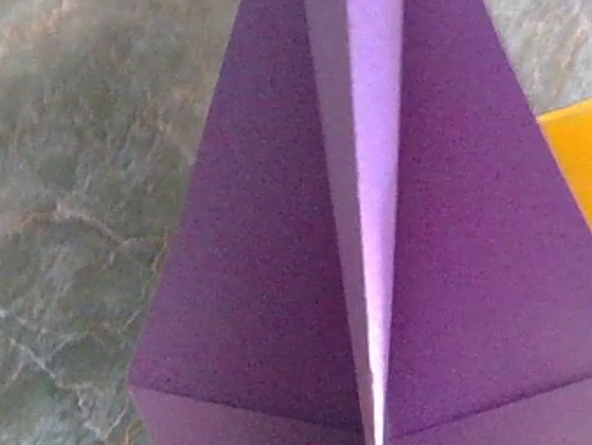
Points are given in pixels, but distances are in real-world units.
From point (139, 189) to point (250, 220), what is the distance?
4.7 centimetres

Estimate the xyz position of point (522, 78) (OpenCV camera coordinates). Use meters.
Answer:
(0.077, -0.049, 0.230)

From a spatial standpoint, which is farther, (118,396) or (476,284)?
(118,396)

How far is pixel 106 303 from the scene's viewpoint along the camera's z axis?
13.2 cm

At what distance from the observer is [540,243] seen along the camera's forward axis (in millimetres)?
92

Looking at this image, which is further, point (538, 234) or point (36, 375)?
point (36, 375)

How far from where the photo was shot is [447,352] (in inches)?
3.68

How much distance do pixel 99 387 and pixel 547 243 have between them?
0.084 metres

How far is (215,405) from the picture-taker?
9.9 centimetres

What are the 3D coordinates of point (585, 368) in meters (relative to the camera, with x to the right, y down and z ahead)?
(0.041, 0.020, 0.092)

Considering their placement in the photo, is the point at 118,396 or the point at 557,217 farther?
the point at 118,396

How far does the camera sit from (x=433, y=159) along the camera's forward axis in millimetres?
92

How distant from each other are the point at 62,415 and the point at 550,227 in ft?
0.290

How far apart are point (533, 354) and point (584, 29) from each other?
21.1 cm

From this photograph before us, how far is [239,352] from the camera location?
9.8cm

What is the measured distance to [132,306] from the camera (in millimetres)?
135

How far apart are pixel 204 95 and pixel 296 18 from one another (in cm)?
5.5

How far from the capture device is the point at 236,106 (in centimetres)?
9.9

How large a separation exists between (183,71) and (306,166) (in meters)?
0.061

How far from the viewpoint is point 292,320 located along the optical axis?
0.315 feet

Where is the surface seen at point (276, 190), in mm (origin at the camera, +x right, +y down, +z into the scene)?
(-2, -4, 97)
